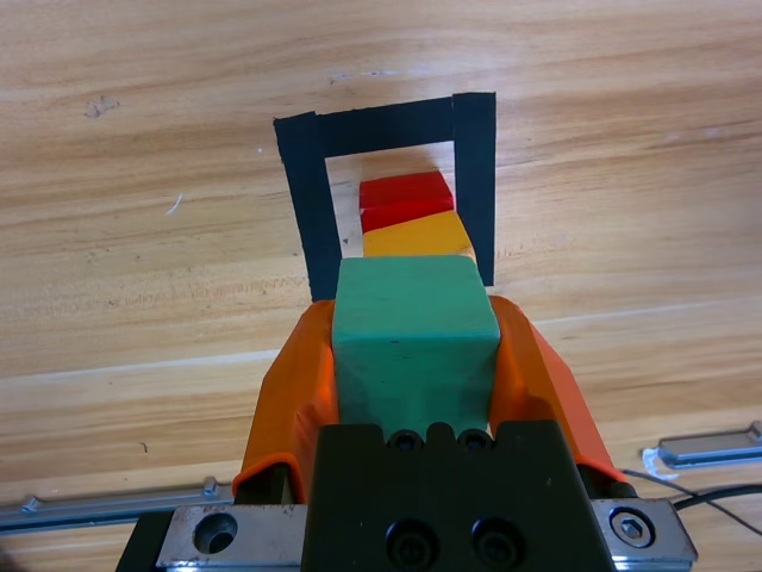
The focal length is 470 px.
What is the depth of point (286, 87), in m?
0.209
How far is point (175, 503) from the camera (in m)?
0.330
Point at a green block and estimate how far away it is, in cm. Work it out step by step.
Location: (417, 333)
Edges: (333, 347), (497, 347)
Size in the image = 497 - 333 = 164 px
Real size ≈ 4.0 cm
Distance = focal length * real size / size in the image = 470 * 4.0 / 164 = 11.5 cm
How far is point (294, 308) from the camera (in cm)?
26.7
